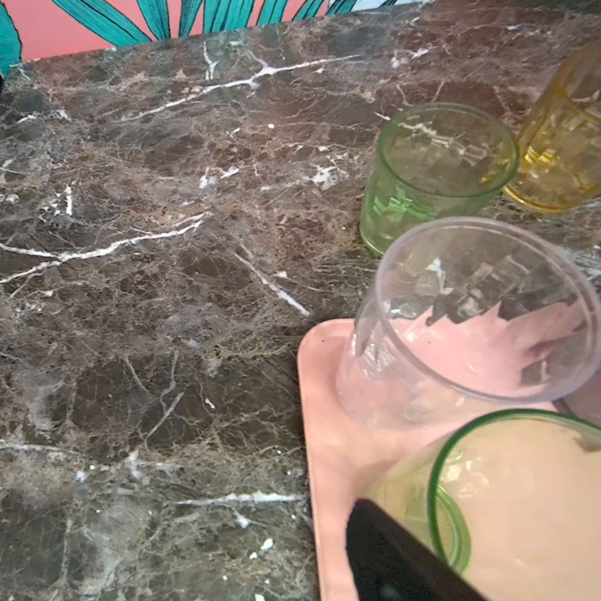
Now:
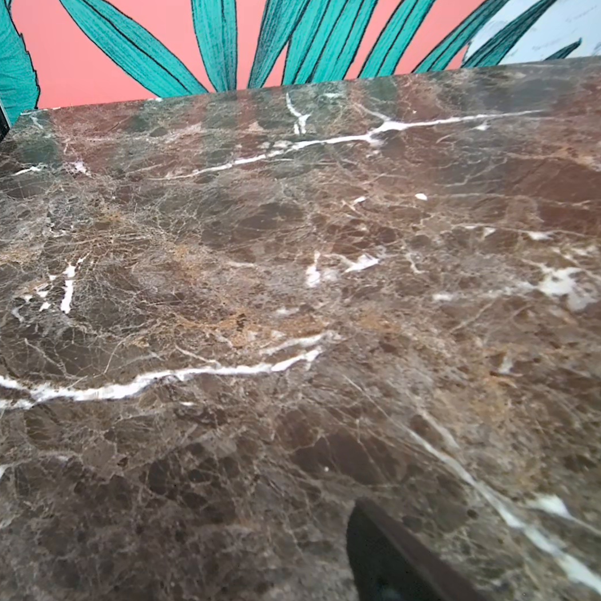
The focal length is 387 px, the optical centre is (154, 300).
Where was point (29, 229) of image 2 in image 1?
[37, 164]
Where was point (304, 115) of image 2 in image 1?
[213, 63]
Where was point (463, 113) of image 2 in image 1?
[313, 58]
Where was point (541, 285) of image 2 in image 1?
[313, 178]
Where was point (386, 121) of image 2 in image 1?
[265, 66]
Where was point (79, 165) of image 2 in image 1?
[62, 112]
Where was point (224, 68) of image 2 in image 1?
[160, 21]
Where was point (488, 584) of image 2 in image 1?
[250, 303]
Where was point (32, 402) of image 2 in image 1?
[60, 262]
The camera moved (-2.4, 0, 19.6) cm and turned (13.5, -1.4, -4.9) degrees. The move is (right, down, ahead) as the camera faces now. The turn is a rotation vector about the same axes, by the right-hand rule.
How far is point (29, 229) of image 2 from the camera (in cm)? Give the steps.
Match in image 1: (37, 164)
Lens distortion: small, but non-square pixels can throw off triangulation
Estimated depth ≈ 29.5 cm
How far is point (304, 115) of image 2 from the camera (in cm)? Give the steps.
Match in image 1: (213, 63)
Lens distortion: small, but non-square pixels can throw off triangulation
Estimated depth ≈ 33.3 cm
